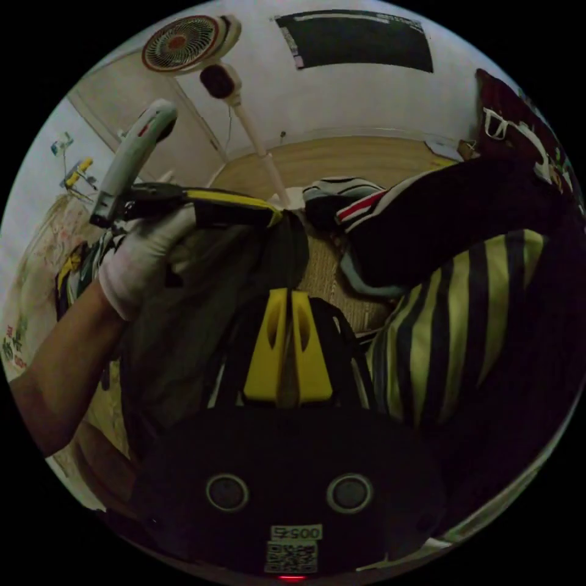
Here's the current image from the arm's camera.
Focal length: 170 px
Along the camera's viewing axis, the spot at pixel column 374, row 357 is 0.152 m out.
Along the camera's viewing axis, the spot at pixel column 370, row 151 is 1.310 m out.
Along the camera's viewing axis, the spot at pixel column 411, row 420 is 0.103 m out.
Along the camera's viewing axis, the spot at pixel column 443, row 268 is 0.128 m out.
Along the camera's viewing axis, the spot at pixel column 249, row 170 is 1.718 m out.
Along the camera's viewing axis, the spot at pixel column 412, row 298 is 0.163 m out.
